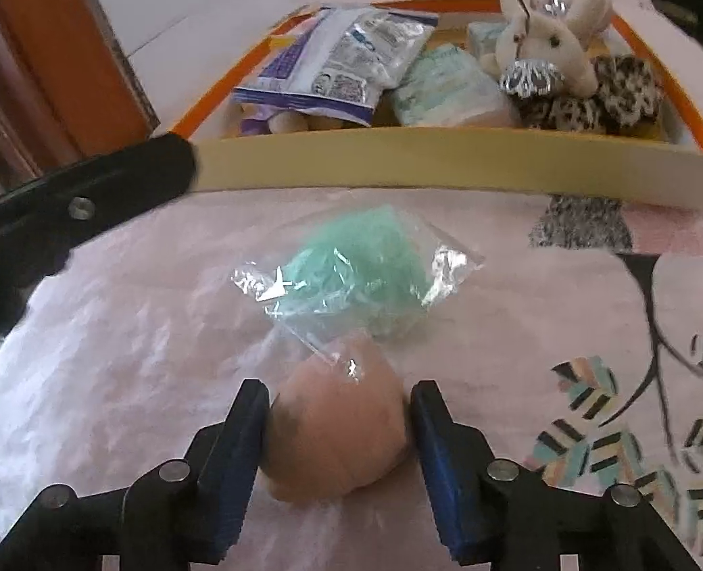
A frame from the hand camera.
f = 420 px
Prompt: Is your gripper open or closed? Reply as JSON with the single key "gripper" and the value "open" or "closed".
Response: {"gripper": "closed"}

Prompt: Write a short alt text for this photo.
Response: Robot gripper around a wrapped item on patterned fabric

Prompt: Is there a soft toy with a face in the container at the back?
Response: Yes, a light-coloured soft toy with a face is in the container.

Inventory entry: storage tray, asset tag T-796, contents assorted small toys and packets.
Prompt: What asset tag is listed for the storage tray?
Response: The storage tray's asset tag is T-796.

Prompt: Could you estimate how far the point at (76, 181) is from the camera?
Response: Roughly 75 millimeters.

